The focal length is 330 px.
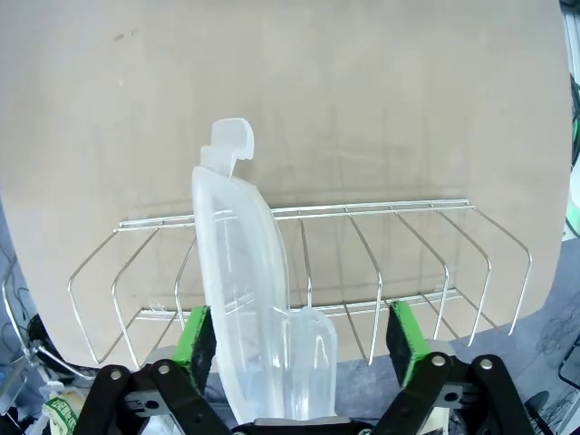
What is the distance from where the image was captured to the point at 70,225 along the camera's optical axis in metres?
0.253

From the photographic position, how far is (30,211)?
0.246 m

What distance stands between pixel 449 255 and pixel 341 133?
0.150 m

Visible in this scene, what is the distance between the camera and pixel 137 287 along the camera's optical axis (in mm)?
274

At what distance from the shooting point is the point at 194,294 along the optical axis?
27.8 cm

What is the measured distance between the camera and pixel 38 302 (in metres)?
0.277

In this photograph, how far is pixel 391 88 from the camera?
231mm

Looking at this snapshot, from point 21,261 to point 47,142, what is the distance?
0.447ft

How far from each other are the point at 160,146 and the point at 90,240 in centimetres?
11.2

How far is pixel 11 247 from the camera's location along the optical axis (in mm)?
1152

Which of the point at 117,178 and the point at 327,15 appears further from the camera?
the point at 117,178

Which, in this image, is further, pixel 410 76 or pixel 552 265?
pixel 552 265

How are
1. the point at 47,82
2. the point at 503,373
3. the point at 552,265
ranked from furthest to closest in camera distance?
the point at 552,265
the point at 47,82
the point at 503,373

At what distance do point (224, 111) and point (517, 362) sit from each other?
207.5 cm

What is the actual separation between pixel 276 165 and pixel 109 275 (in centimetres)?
18.4

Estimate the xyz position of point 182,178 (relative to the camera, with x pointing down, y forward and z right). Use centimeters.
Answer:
(-3.1, 24.6, -8.4)

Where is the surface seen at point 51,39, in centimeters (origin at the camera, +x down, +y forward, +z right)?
(-15.7, 19.9, -20.8)

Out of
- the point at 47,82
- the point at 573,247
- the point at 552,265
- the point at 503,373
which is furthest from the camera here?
the point at 573,247

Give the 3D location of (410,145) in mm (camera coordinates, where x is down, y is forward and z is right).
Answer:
(-58, 245, 96)

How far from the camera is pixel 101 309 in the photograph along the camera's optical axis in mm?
281

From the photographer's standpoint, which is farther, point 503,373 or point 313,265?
point 313,265

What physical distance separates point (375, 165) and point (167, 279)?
0.201 metres

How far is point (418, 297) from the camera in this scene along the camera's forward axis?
285 mm
